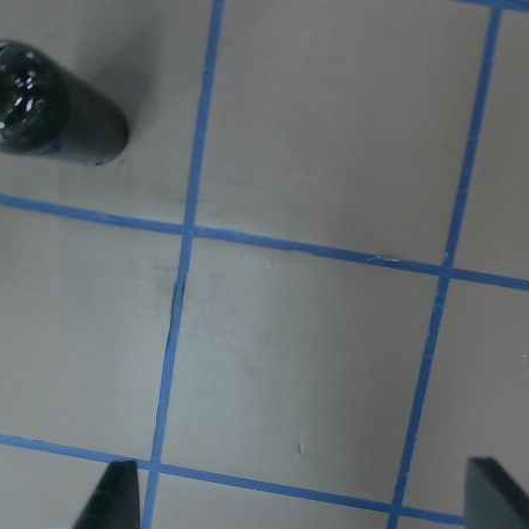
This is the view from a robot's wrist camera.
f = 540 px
Compute the x-y correction (gripper frame, no approach) needed to point the gripper at the wine bottle at x=17, y=101. Report lengths in m. No need to be exact.
Left: 0.15 m / up: 0.15 m
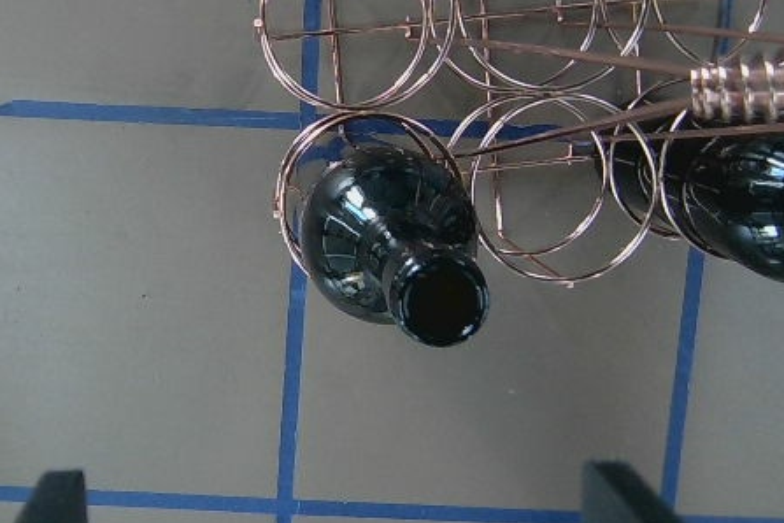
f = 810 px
Compute the x-y correction (gripper frame, no approach) needed to point the gripper at the wine bottle at x=388, y=222. Report lengths in m. No need to be exact.
Right: 0.03 m / up: 0.03 m
